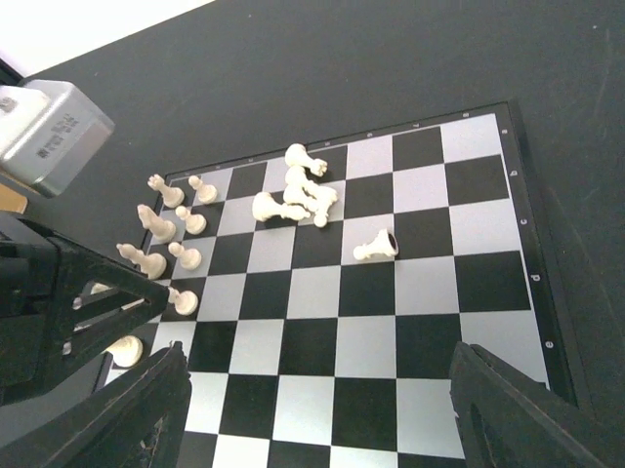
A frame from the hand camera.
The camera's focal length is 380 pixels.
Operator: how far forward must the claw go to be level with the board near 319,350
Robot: 0.086 m
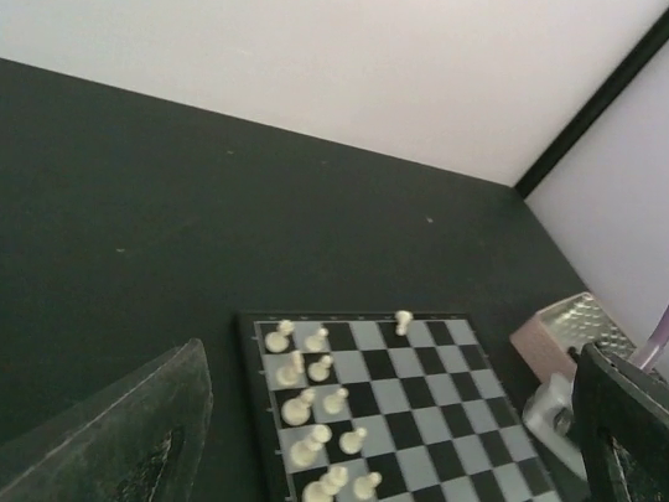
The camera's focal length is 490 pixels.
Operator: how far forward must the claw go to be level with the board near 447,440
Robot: 0.225 m
